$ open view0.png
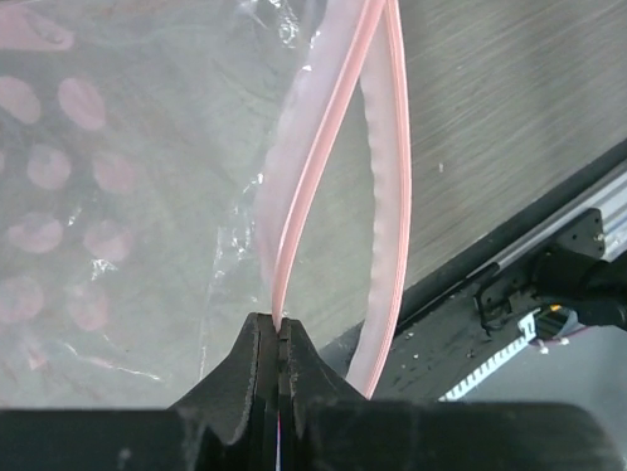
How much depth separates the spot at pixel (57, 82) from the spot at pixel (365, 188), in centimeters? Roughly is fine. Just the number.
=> 13
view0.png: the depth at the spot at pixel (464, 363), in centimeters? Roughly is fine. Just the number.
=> 55
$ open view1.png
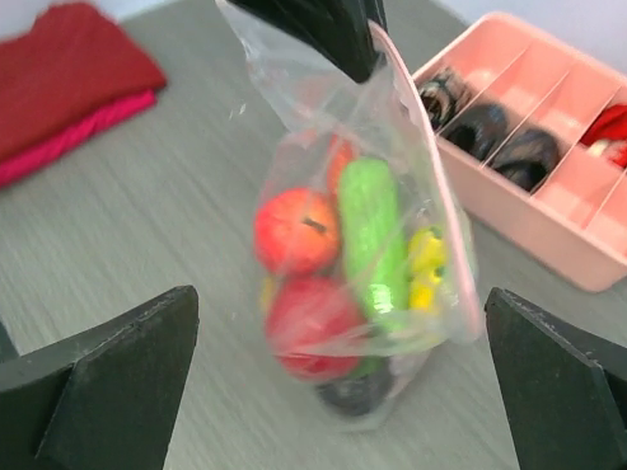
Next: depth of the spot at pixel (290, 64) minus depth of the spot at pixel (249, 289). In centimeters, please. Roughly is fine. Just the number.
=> -25
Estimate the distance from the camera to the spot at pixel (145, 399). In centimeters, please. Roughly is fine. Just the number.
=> 12
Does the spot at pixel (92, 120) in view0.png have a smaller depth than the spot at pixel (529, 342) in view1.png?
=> No
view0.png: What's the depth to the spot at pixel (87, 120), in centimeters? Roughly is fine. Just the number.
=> 33
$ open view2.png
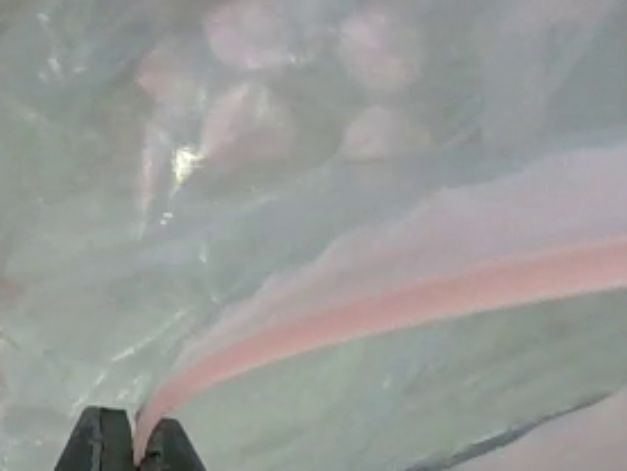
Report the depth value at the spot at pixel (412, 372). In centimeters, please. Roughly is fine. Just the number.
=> 40
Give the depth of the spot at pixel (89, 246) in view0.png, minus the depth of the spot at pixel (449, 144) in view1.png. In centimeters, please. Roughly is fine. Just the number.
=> -18
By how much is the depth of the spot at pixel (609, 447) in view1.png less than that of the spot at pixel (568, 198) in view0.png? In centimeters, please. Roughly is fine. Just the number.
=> 51
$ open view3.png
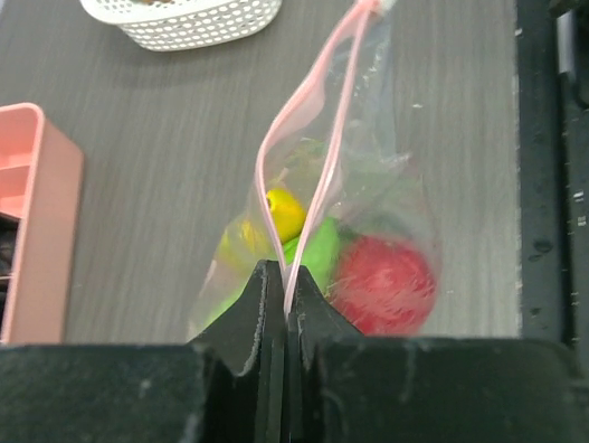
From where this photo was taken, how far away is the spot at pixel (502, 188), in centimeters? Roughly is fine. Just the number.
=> 41
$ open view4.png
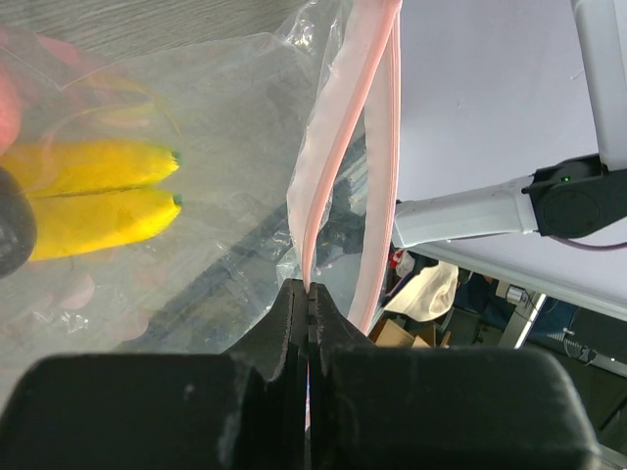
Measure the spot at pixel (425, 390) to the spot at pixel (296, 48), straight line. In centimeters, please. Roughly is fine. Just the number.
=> 52
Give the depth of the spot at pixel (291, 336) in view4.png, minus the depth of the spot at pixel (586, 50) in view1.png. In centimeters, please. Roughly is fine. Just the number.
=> -51
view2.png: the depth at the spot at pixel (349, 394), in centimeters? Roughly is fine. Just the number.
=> 39
